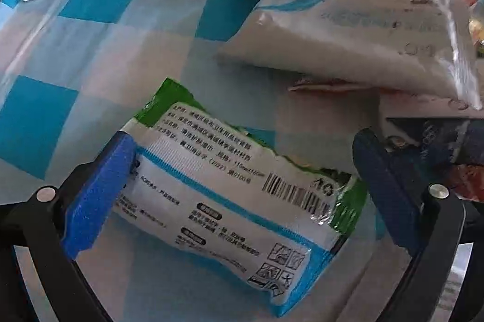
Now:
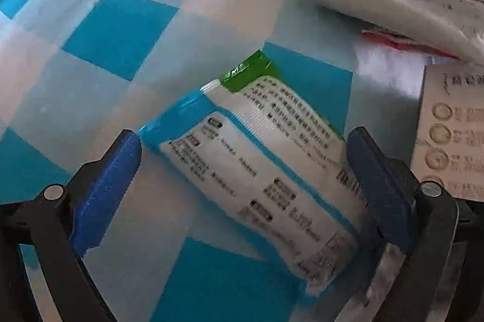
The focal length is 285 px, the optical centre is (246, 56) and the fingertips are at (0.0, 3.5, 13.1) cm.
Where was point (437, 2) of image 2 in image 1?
[378, 22]
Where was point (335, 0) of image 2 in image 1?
[252, 56]
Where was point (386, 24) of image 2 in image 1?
[319, 70]
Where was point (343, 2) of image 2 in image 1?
[262, 57]
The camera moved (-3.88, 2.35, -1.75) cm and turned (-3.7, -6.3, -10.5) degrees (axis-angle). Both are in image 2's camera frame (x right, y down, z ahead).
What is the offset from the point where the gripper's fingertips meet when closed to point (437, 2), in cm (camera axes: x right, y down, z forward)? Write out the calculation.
Same point in image 1: (378, 22)
Lens distortion: too large to triangulate
Depth ≈ 14.4 cm
Right of the camera ≈ 11.8 cm
Down from the camera ≈ -3.3 cm
Offset = (right, down, depth) - fingertips = (11.8, -3.3, 14.4) - (0.0, 3.5, 13.1) = (11.8, -6.8, 1.3) cm
If I closed now, would that point be between the fingertips? no
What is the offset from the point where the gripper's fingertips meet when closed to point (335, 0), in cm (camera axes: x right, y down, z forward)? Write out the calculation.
Same point in image 1: (252, 56)
Lens distortion: too large to triangulate
Depth ≈ 16.9 cm
Right of the camera ≈ 5.6 cm
Down from the camera ≈ -3.5 cm
Offset = (right, down, depth) - fingertips = (5.6, -3.5, 16.9) - (0.0, 3.5, 13.1) = (5.6, -7.0, 3.8) cm
If I closed now, would that point be between the fingertips? no
